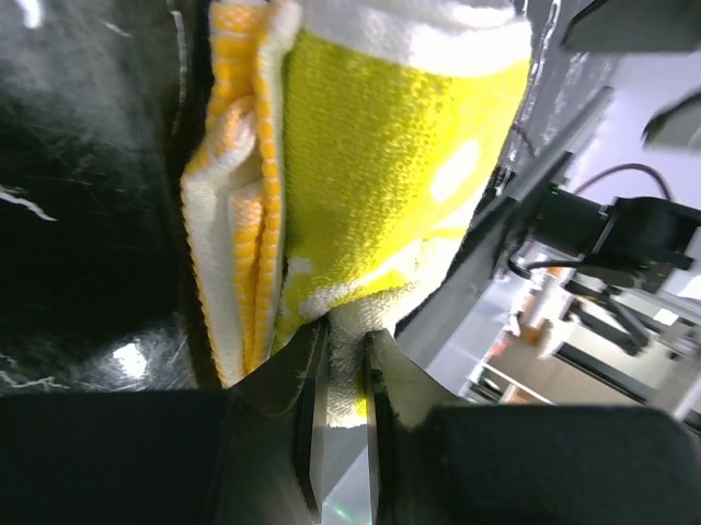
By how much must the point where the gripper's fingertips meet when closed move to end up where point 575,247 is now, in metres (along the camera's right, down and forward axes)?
(0.237, -0.039, 0.297)

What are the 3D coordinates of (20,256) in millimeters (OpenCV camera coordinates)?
(-60, -2, 76)

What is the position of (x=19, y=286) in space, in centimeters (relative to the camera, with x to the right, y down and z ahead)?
(-6.1, 0.4, 7.8)

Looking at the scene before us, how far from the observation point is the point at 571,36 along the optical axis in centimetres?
17.8

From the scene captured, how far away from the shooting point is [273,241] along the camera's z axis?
3.92 inches

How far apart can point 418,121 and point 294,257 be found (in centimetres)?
4.5

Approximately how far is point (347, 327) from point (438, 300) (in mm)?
233

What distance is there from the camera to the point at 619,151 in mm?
675

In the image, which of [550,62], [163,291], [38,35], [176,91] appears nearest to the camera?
[38,35]

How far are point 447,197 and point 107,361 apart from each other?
9.0 centimetres

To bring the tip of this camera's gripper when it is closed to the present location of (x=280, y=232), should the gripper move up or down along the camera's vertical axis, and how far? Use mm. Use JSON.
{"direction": "up", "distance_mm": 27}

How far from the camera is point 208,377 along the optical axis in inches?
5.50

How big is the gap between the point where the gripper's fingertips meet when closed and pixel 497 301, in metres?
0.505

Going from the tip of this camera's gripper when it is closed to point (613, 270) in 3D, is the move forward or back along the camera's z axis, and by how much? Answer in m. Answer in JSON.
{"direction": "forward", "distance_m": 0.264}

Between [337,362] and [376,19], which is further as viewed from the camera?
[337,362]

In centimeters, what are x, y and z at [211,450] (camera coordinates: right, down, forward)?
(-1.3, 1.7, 3.9)

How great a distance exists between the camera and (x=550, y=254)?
505mm

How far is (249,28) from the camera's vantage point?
0.261ft

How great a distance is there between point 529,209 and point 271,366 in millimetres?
406

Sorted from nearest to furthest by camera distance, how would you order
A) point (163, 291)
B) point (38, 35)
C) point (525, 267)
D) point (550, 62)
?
point (38, 35)
point (163, 291)
point (550, 62)
point (525, 267)

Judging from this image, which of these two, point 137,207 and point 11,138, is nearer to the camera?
point 11,138

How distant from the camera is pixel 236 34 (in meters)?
0.080

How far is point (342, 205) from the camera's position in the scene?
9.1 centimetres

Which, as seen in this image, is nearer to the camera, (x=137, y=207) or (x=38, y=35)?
(x=38, y=35)

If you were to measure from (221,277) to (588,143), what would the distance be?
712mm

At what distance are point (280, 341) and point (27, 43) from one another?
83mm

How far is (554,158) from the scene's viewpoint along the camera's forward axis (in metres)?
0.460
